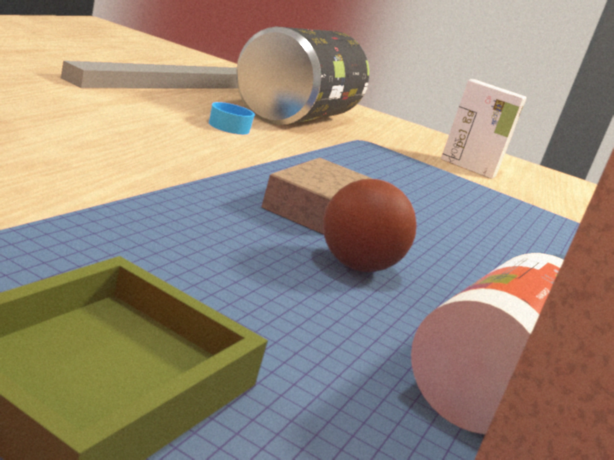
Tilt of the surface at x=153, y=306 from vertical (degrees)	0
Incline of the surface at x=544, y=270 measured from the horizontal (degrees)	1
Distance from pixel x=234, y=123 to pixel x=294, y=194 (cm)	16
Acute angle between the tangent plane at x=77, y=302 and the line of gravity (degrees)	0
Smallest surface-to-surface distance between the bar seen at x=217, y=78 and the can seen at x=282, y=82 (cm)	4
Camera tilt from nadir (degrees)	69
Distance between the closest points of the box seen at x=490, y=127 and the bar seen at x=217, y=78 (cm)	19
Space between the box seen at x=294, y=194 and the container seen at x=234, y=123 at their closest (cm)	10
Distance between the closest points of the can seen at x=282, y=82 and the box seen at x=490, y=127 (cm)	8
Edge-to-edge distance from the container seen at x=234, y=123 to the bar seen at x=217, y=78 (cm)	7
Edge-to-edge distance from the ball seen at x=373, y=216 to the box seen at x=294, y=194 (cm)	1
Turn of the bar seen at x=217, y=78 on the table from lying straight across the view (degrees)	55
